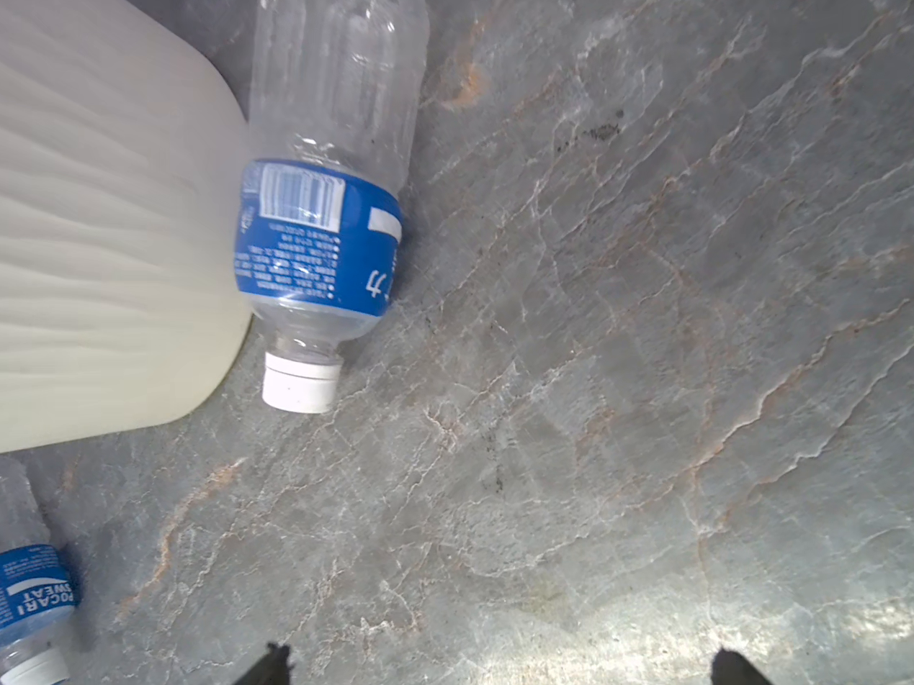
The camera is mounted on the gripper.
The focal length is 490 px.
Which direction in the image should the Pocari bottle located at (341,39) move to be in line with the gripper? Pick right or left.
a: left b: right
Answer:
b
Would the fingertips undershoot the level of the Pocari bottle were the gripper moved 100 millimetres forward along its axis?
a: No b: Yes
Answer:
b
